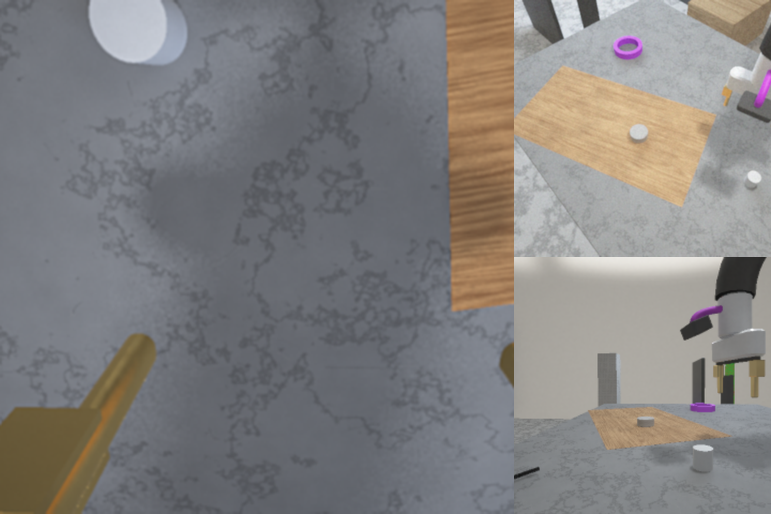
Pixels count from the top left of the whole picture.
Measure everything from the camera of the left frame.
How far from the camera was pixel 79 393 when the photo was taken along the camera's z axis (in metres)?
0.285

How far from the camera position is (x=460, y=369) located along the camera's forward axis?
24.8 centimetres

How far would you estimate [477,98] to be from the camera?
0.189 metres

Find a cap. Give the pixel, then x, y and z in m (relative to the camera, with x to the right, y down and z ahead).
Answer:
[138,29], at (-0.045, -0.088, 0.167)

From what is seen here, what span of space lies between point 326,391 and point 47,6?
0.251 meters

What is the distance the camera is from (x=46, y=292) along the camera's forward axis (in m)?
0.256

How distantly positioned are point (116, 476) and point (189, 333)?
13.8 cm

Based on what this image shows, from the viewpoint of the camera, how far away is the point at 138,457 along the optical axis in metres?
0.303

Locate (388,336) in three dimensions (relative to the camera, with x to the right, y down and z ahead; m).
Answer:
(0.080, 0.048, 0.244)

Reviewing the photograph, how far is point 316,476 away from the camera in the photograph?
29.5 cm

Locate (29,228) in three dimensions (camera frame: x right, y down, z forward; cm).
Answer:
(-12.3, -1.6, 24.1)

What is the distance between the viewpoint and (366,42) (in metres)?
0.186

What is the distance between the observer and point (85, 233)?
23.9 centimetres
